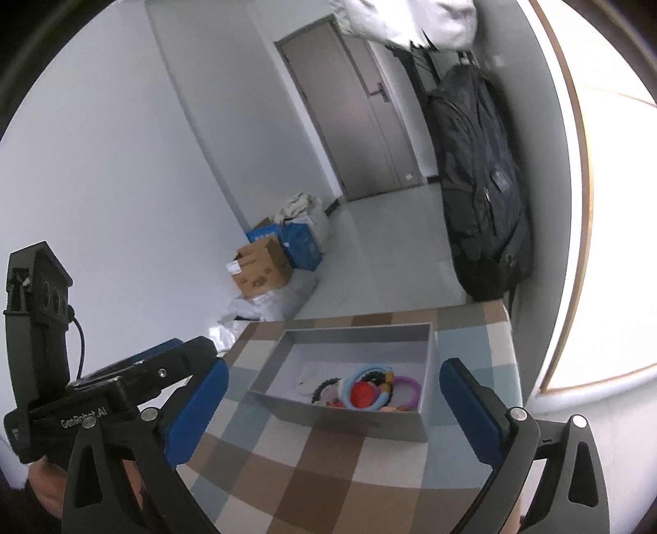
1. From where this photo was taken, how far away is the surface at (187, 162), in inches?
Approximately 41.0 in
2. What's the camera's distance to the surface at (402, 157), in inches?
Approximately 83.4 in
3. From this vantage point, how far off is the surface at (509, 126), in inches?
Approximately 10.7 in
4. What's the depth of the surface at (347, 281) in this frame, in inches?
Approximately 51.7 in
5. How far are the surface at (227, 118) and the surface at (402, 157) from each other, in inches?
Approximately 62.1 in
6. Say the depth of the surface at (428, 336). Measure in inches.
Approximately 9.2 in
